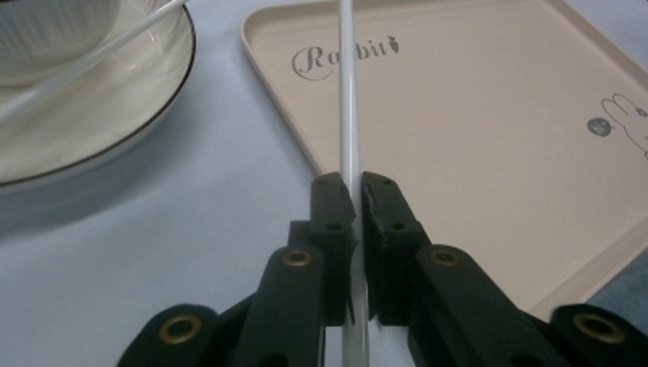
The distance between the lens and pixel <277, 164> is 20.2 cm.
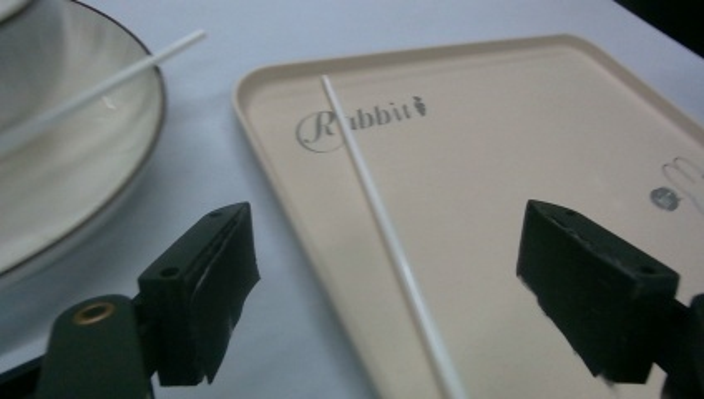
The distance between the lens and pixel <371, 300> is 16.0 cm.
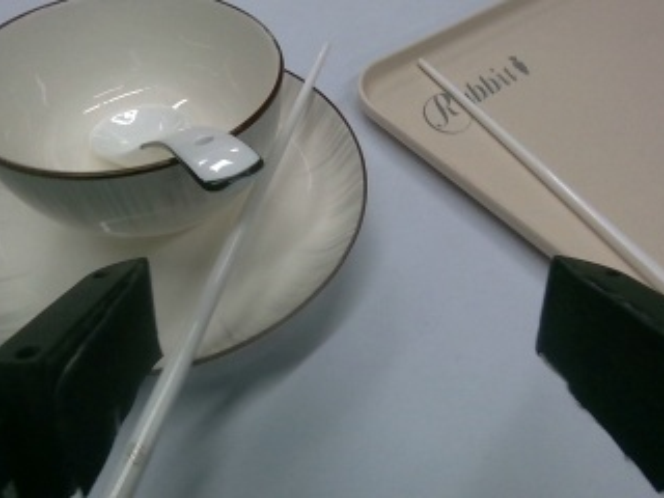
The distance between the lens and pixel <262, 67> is 17.7 cm.
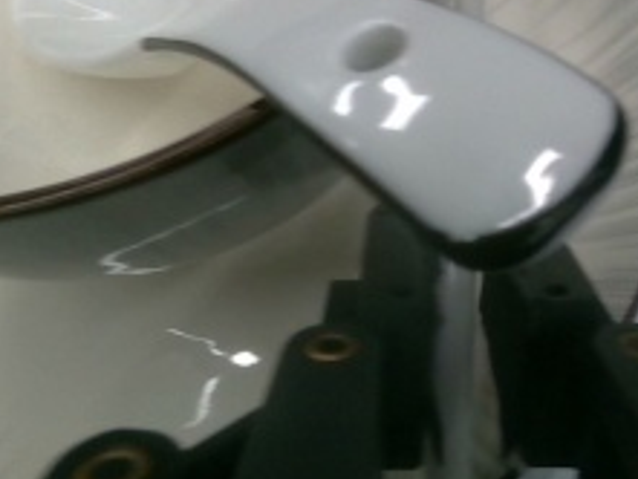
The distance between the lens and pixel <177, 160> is 6.2 cm.
